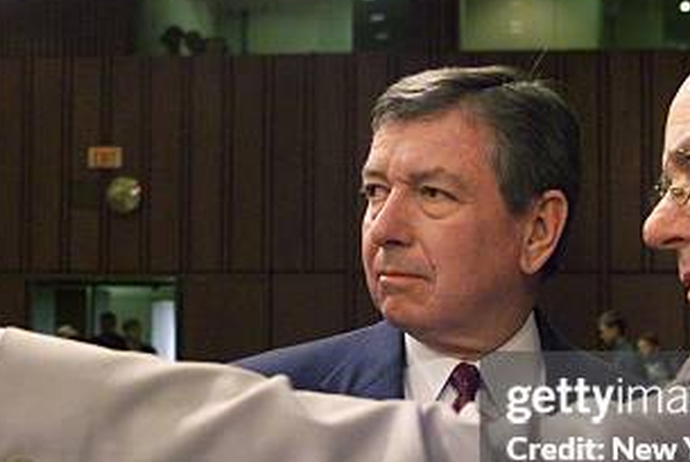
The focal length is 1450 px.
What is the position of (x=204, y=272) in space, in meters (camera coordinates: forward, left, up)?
(11.39, 1.10, -0.33)

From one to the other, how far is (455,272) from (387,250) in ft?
0.30

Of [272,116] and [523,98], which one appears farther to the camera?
[272,116]

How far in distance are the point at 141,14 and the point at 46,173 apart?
67.4 inches

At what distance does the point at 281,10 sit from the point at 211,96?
133 centimetres

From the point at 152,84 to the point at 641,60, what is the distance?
386cm

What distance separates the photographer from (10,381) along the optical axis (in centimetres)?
78

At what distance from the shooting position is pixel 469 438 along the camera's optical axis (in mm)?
821

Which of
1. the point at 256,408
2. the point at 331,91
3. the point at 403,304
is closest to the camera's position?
the point at 256,408

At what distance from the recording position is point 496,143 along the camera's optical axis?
1892 mm

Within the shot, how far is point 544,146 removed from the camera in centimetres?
194

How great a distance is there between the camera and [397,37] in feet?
39.2

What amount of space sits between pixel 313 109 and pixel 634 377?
34.3 feet

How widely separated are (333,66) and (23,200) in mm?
2701

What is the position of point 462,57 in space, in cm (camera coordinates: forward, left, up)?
(1113, -90, 132)

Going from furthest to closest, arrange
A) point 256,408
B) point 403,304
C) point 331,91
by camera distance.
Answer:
point 331,91, point 403,304, point 256,408

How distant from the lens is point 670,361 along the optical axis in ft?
3.38

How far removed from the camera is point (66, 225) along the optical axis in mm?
11580

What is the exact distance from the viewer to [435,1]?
11.7 m

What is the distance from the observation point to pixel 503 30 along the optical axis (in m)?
11.6

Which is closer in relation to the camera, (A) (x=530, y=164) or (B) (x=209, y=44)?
(A) (x=530, y=164)

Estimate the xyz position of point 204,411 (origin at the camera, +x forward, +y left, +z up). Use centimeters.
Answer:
(78, 8, -10)

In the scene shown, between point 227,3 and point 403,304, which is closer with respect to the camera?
point 403,304
